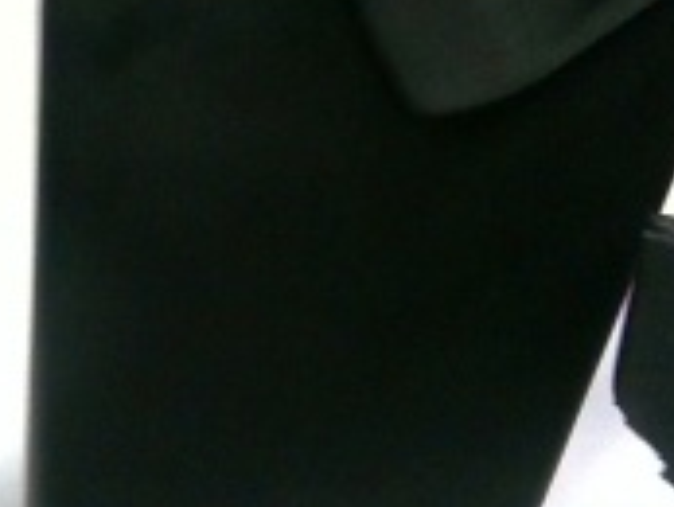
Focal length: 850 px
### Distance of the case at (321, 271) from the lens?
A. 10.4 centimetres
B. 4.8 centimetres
A

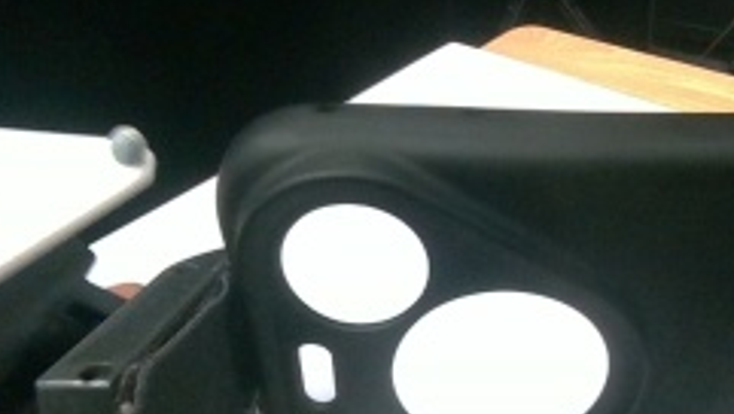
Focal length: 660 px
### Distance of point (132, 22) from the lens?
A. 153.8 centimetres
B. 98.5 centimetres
B

